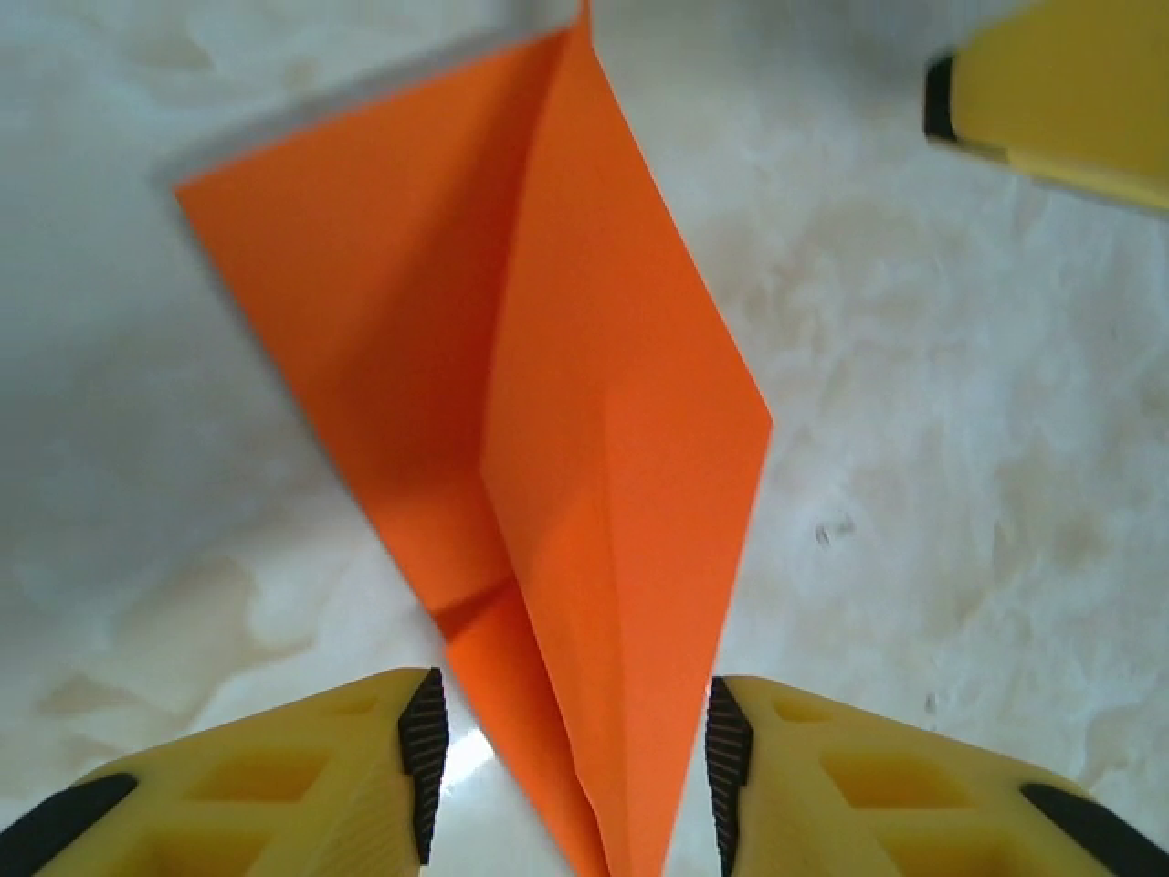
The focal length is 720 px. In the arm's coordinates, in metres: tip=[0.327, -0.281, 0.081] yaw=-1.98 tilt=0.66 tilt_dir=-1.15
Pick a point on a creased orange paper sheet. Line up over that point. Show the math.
Creased orange paper sheet: at (461, 273)
Going straight down, the gripper lands at: (434, 609)
Error right in the image: about 0.005 m
Error up in the image: about 0.072 m
Image right, in the arm's axes = (cos(yaw), sin(yaw)) = (cos(-1.98), sin(-1.98)) = (-0.398, -0.917)
Image up, in the arm's axes = (-sin(yaw), cos(yaw)) = (0.917, -0.398)
Move = error right * image right + error up * image up = 0.005 * (-0.398, -0.917) + 0.072 * (0.917, -0.398) = (0.064, -0.033) m
New position = tip + move = (0.327, -0.281) + (0.064, -0.033) = (0.391, -0.314) m
Length of the move = sqrt(0.064^2 + (-0.033)^2) = 0.072 m
Lined up to begin with (within 0.02 m)? 0.072 >= 0.02, so no
